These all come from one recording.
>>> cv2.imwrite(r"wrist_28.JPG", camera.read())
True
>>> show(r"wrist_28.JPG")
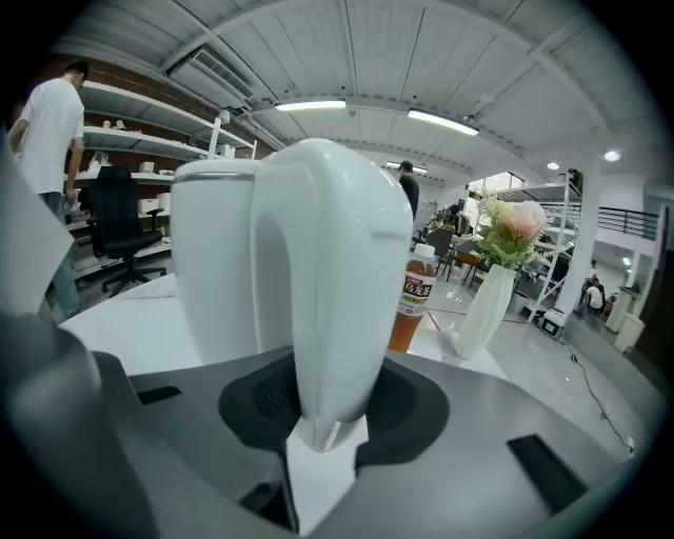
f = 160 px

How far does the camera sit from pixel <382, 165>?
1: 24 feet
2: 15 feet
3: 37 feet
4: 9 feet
2
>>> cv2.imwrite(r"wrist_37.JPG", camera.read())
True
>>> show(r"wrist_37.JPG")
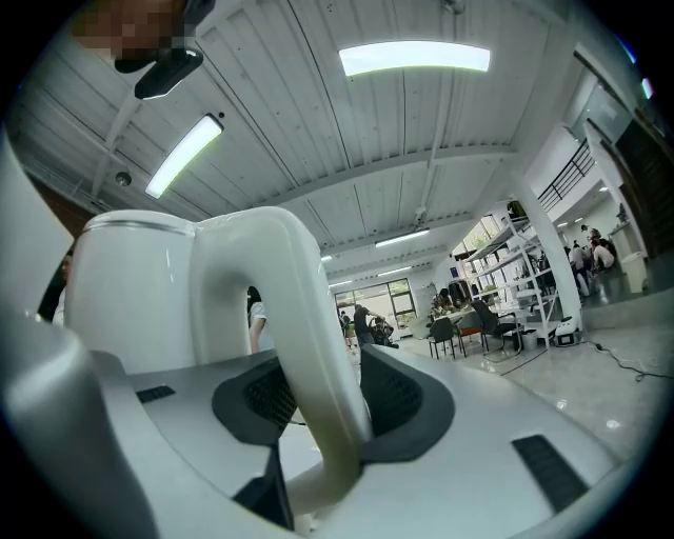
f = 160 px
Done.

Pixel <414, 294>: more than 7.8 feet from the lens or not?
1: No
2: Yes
2
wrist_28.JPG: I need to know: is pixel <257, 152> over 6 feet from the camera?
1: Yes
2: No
1
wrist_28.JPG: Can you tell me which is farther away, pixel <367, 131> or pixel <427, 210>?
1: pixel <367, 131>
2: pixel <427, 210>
2
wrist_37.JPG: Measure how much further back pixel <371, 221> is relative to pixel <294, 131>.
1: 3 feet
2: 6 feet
2
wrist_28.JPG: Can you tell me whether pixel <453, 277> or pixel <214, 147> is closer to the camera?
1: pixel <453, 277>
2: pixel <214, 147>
2
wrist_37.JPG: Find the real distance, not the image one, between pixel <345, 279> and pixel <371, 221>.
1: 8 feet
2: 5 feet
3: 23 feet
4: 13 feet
1
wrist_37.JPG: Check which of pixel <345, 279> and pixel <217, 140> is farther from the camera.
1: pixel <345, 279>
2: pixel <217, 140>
1
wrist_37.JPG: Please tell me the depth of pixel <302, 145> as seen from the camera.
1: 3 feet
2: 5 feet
2
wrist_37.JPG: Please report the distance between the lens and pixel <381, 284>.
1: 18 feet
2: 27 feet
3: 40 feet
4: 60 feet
1
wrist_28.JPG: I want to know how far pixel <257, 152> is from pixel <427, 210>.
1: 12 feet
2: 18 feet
2
